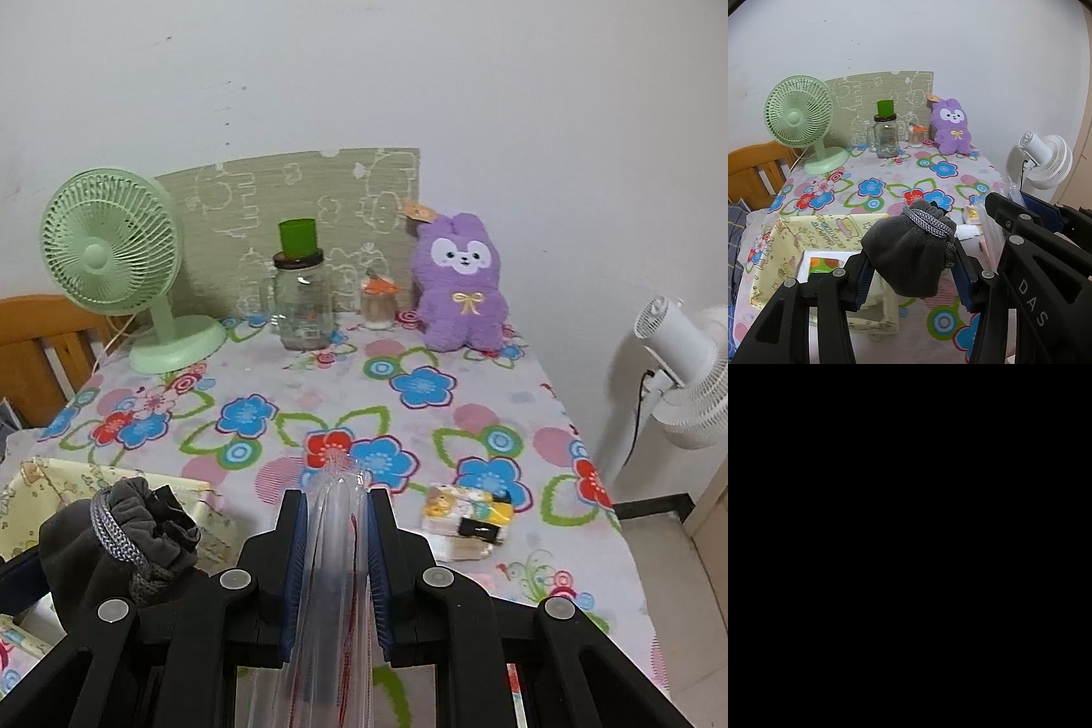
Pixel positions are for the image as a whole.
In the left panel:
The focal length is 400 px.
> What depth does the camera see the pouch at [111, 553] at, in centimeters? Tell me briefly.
From the viewpoint of this photo, the pouch at [111, 553] is 9.2 cm away.
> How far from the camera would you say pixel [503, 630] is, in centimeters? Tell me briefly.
The camera sees pixel [503, 630] at a depth of 6.2 cm.
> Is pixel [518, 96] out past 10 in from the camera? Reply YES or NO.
YES
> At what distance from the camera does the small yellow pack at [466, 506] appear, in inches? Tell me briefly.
Along the camera's viewing axis, the small yellow pack at [466, 506] is 11.5 in out.
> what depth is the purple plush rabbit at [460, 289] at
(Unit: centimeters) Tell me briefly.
Along the camera's viewing axis, the purple plush rabbit at [460, 289] is 55.1 cm out.
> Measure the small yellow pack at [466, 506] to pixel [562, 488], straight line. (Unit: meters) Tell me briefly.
The distance of the small yellow pack at [466, 506] from pixel [562, 488] is about 0.131 m.
